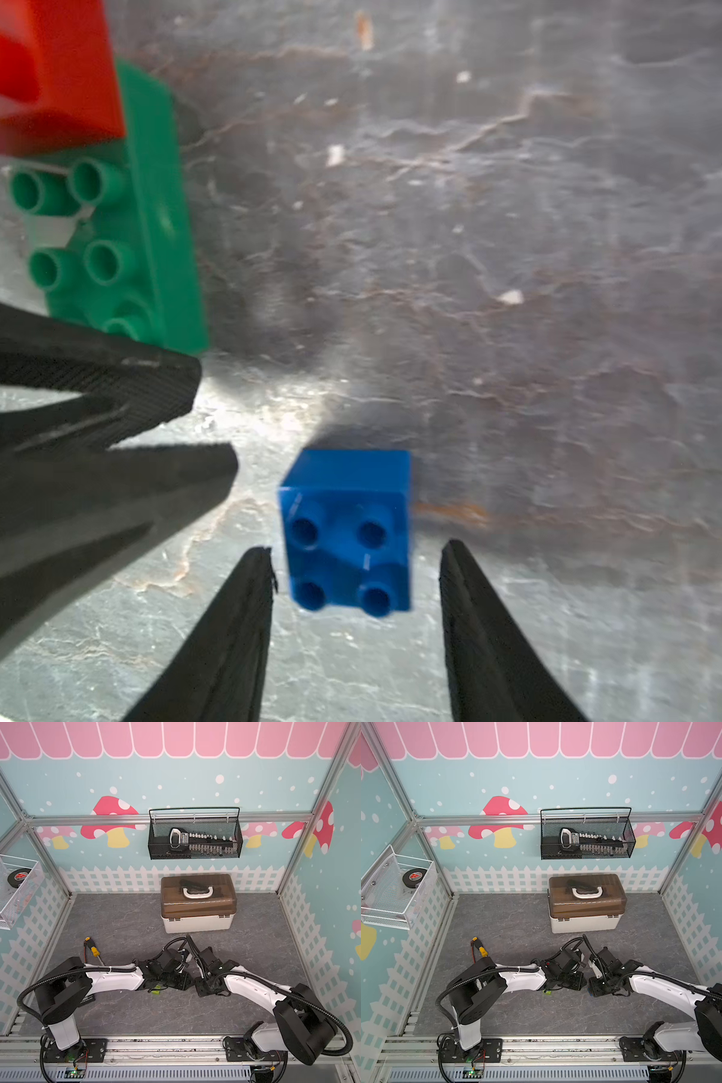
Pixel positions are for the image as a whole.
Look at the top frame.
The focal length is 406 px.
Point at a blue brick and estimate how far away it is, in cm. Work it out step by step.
Pixel: (345, 530)
Edges: (282, 533), (410, 533)
Size in the image = 410 - 282 = 128 px
True size ~ 3.0 cm
Depth = focal length * true size / size in the image = 406 * 3.0 / 128 = 9.5 cm
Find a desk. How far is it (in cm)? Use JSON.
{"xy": [597, 250], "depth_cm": 9.2}
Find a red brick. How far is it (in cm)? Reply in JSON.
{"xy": [3, 76], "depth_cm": 6.7}
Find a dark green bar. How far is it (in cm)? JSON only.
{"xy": [151, 219], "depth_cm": 9.3}
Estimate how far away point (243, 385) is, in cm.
11.6
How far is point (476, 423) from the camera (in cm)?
10.5
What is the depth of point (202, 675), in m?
0.07
